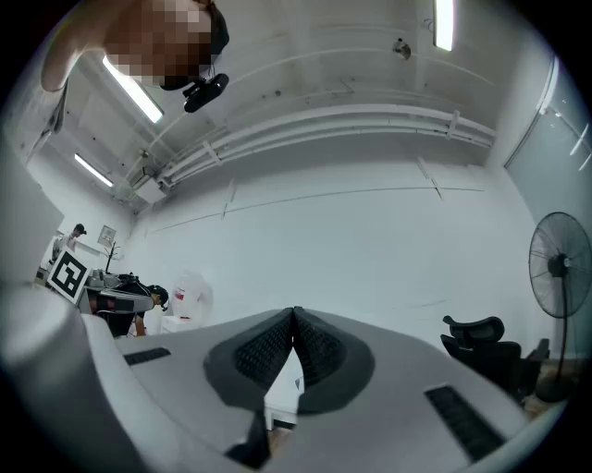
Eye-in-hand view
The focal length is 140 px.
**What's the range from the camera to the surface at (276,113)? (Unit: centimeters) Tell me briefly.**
In this image, the depth of the surface at (276,113) is roughly 158 centimeters.

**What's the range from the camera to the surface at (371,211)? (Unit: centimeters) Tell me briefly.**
In this image, the depth of the surface at (371,211) is roughly 116 centimeters.

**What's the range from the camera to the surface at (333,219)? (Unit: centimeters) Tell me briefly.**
In this image, the depth of the surface at (333,219) is roughly 123 centimeters.

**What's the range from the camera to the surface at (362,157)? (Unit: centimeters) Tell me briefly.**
In this image, the depth of the surface at (362,157) is roughly 148 centimeters.

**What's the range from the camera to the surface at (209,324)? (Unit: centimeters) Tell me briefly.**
In this image, the depth of the surface at (209,324) is roughly 110 centimeters.

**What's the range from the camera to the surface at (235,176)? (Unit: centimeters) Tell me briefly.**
In this image, the depth of the surface at (235,176) is roughly 199 centimeters.

